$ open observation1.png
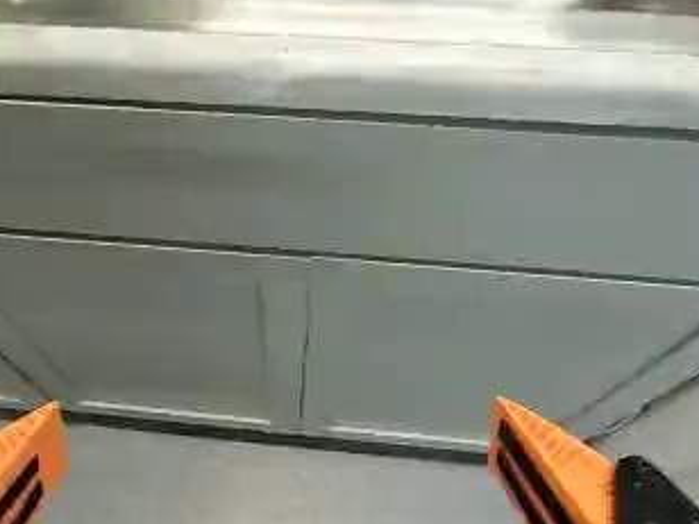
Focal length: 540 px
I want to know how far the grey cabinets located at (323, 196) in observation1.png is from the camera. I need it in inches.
16.7 inches.
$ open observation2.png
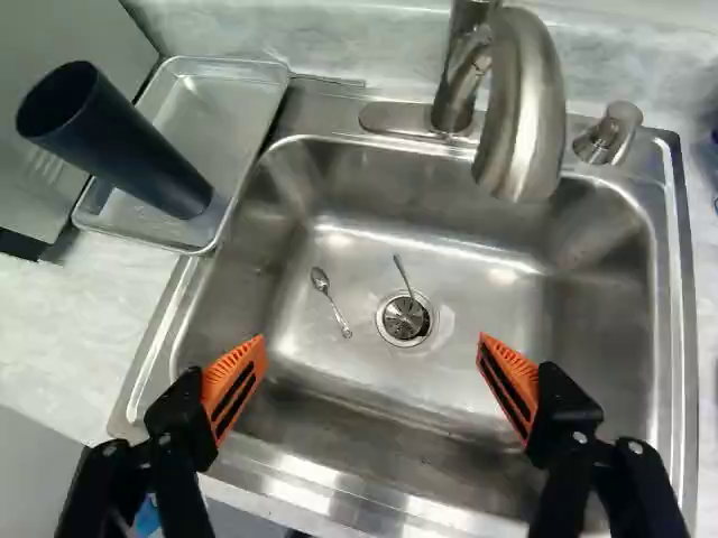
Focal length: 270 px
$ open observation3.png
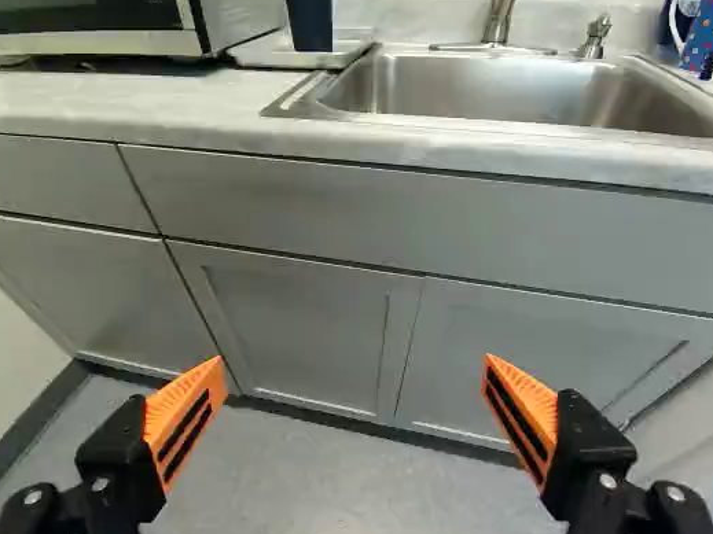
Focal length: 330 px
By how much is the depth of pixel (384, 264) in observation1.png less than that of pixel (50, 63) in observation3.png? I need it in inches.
6.5 inches.
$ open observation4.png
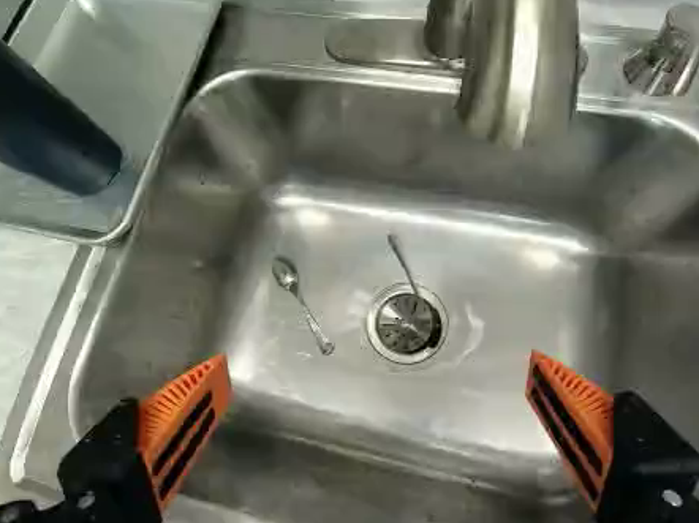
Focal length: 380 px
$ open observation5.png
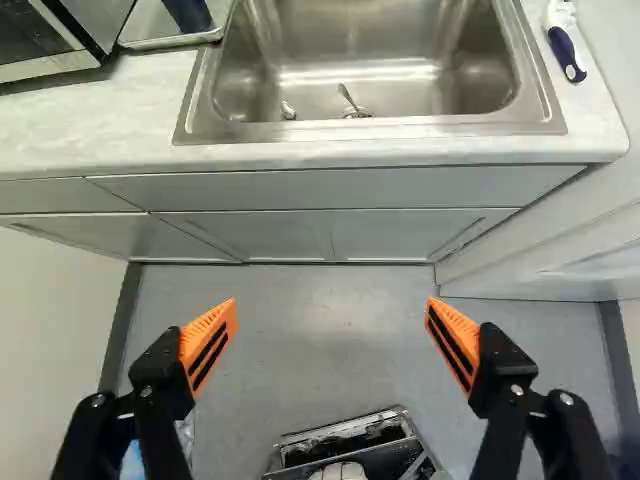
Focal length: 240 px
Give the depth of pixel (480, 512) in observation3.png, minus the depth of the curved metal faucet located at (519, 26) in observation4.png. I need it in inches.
25.4 inches.
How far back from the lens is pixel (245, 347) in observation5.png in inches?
43.9 inches.
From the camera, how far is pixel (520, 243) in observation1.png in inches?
18.6 inches.
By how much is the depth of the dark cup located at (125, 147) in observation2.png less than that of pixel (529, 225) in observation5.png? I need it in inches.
11.4 inches.
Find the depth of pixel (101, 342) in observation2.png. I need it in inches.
13.3 inches.
